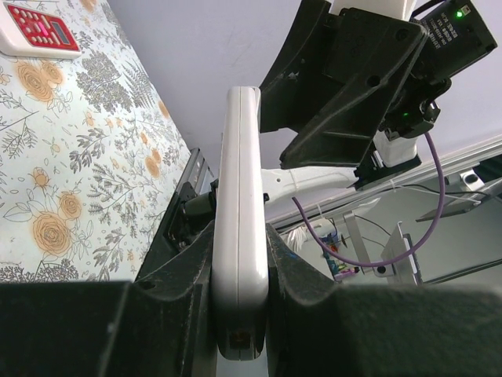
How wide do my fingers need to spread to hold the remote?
0.016 meters
